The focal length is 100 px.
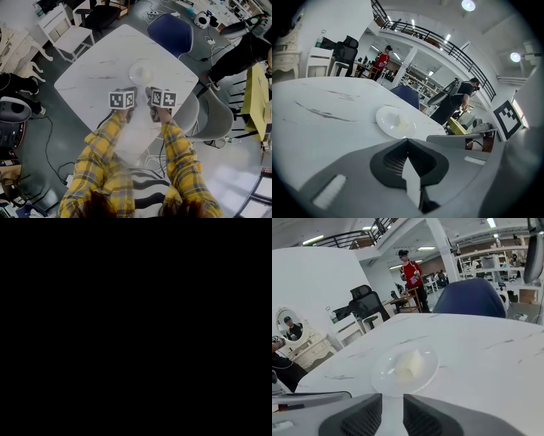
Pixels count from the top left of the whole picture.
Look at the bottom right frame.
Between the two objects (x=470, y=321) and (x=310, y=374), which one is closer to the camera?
(x=470, y=321)

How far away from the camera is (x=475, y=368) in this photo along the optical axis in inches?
5.86

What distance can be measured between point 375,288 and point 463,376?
493.2 cm

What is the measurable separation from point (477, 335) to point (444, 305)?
435 millimetres

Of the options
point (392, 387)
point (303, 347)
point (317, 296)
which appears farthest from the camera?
point (317, 296)

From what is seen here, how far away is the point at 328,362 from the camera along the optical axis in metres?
0.371

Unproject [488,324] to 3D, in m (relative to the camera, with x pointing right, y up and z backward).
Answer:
(0.209, 0.013, -0.241)

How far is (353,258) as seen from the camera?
1752 mm

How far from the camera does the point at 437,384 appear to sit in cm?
14.7

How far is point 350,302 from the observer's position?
4.124ft

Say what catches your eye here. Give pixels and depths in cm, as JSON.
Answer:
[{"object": "plate", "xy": [404, 367], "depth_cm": 18.7}]

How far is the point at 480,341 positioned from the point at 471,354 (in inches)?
1.80

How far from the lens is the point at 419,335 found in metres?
0.310

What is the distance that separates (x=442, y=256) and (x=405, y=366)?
2.908 metres

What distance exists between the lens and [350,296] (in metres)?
1.690

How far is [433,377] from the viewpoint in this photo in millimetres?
162

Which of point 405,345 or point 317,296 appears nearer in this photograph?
point 405,345

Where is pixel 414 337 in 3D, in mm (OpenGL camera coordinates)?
(20, -31, -310)
